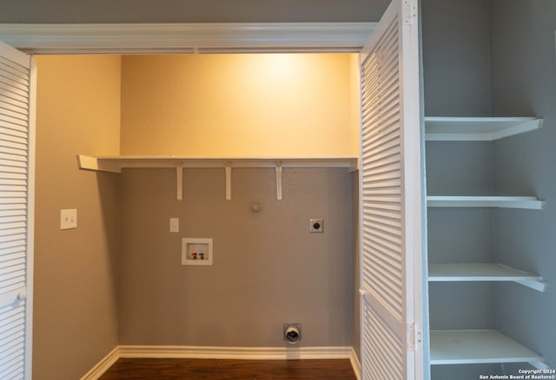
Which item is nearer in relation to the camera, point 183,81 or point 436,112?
point 436,112

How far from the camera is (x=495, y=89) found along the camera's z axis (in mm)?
1582

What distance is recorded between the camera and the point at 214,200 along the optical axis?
99.7 inches

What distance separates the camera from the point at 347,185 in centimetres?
252

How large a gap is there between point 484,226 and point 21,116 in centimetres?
234

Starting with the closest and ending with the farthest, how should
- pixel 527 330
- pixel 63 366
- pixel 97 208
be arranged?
pixel 527 330 < pixel 63 366 < pixel 97 208

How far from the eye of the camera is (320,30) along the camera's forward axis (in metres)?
1.38

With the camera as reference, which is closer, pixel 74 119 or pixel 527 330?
pixel 527 330

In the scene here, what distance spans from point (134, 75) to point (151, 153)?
691 mm

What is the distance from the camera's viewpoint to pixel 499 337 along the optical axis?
1506mm

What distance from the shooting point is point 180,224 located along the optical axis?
2.54m

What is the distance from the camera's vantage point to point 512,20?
1465 millimetres

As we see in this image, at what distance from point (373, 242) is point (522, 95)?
3.27 feet

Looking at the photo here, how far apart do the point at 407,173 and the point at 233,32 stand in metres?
1.00

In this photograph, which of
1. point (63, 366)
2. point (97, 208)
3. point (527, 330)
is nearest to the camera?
point (527, 330)

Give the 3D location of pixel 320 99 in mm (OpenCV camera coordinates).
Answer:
(359, -774, 2557)

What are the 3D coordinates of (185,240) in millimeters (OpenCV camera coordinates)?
(-782, 429, 2535)

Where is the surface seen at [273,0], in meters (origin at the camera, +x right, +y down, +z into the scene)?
(-0.02, -0.88, 1.40)

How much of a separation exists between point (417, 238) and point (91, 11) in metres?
1.69

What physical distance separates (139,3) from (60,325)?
1944 mm

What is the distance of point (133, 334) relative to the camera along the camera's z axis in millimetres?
2529

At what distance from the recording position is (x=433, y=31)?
1624mm

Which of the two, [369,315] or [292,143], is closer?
[369,315]
